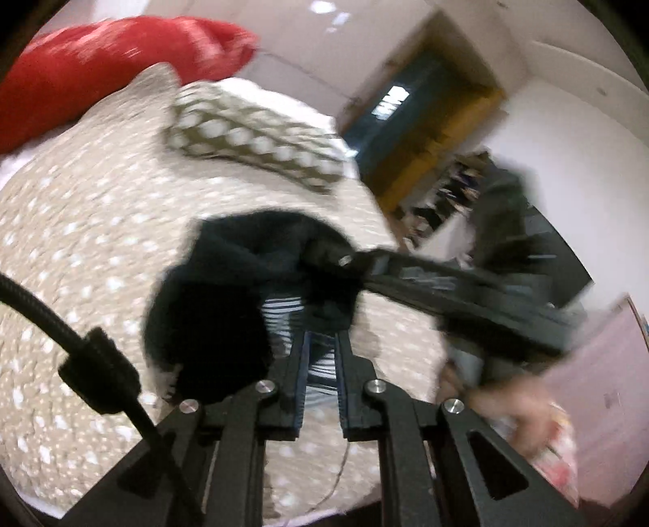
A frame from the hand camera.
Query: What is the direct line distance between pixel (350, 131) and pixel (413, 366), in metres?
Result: 3.115 meters
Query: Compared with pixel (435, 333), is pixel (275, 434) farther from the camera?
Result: no
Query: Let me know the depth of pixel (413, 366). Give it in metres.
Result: 0.376 meters
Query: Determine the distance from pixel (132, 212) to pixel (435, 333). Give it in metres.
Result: 0.577 meters
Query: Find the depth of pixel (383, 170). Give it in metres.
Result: 2.951 meters
